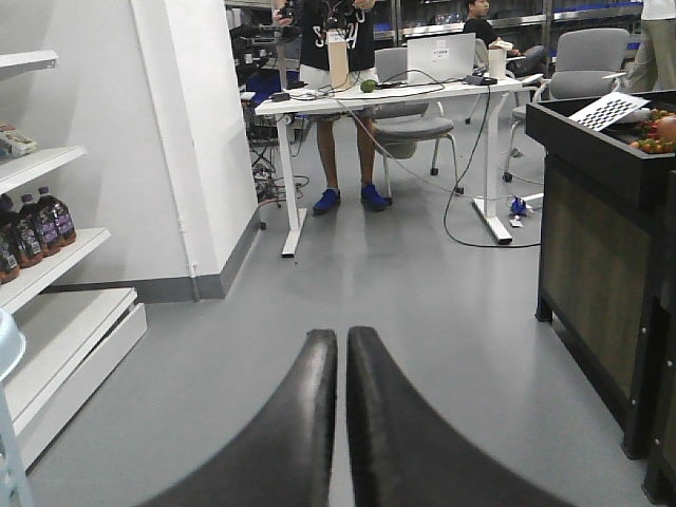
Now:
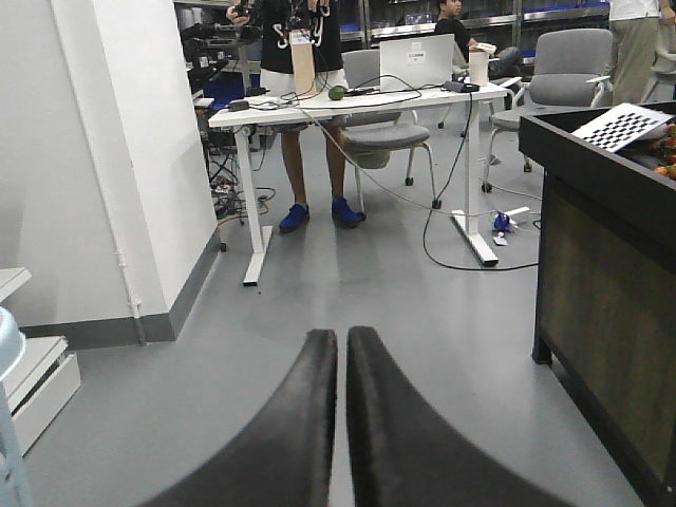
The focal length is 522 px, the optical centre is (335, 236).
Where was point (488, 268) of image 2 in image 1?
[503, 246]
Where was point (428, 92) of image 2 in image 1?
[450, 85]
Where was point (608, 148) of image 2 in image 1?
[595, 128]
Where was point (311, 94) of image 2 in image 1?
[345, 87]
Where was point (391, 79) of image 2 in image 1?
[417, 74]
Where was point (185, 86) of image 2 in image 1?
[234, 79]
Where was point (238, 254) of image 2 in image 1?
[276, 231]
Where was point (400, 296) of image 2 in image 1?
[422, 267]
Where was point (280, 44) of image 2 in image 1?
[318, 44]
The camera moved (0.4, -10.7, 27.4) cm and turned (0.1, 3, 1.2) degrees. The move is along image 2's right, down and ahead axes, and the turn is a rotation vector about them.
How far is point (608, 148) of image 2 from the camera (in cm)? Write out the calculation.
In image 1: (595, 128)
Lens distortion: small
Without the rotation = (595, 128) rotated by (-0.1, -3, -1.2) degrees = (559, 127)
Shift in x = 559 - 608 = -49 px
Pixels from centre = 559 - 335 = 224 px
Depth = (focal length * move right - pixels from centre * move ahead) / shift = (522 * 0.4 - 224 * 27.4) / (-49) = (208.8 - 6137.6) / (-49) = -5928.8 / (-49) = 121.0 cm
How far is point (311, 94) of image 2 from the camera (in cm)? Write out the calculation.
In image 1: (345, 87)
Lens distortion: small
Without the rotation = (345, 87) rotated by (-0.1, -3, -1.2) degrees = (315, 88)
Shift in y = 88 - 94 = -6 px, too small to triangulate
Depth by eye ≈ 246.8 cm
